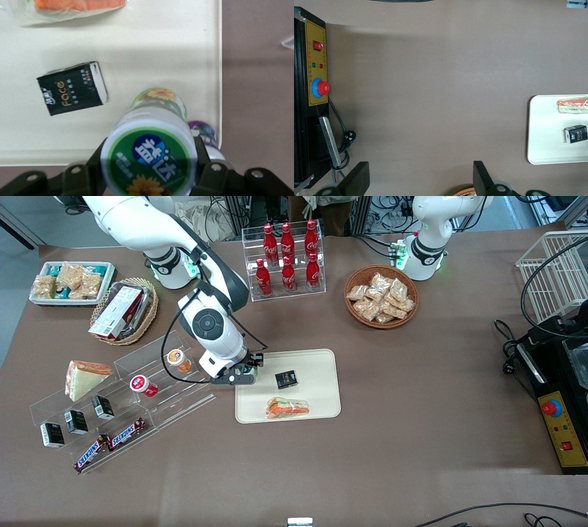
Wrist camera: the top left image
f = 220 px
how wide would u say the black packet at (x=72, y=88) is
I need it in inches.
2.1 inches
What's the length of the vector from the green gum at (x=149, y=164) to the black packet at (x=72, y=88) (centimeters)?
18.5 centimeters
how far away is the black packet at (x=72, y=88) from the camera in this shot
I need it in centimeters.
26.9 centimeters
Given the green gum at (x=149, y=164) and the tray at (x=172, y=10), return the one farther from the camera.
The tray
